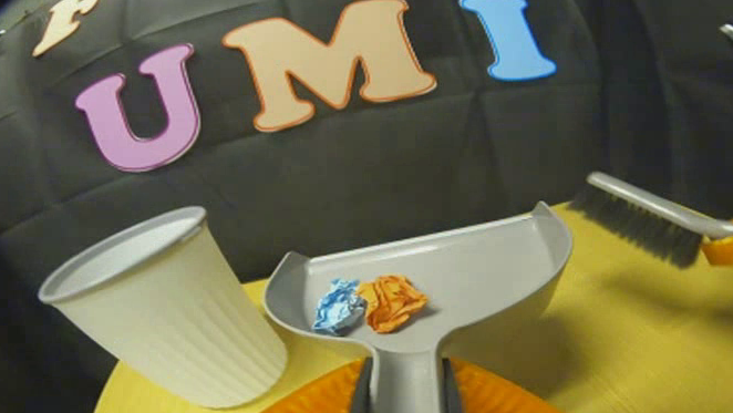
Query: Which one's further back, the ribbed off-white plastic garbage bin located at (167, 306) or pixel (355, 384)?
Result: The ribbed off-white plastic garbage bin located at (167, 306).
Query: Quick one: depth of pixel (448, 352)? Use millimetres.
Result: 142 mm.
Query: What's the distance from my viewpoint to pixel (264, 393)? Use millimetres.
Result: 365 mm.
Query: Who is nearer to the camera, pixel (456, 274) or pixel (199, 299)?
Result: Pixel (456, 274).
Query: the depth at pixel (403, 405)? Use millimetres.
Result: 107 mm.
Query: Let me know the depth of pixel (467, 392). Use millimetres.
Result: 97 mm.
